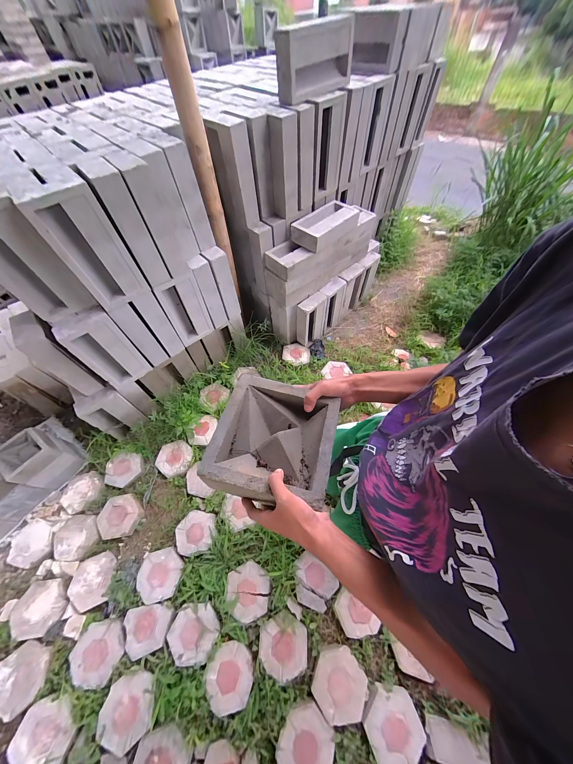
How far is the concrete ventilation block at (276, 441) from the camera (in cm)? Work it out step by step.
Edge pixels: (205, 447), (328, 477)
Physical size ≈ 22.5 cm
Apparent size = √((328 − 205)² + (477 − 447)²) = 127 px
Focal length ≈ 250 px
Distance from the camera = focal length × physical size / apparent size = 250 × 22.5 / 127 = 44.3 cm
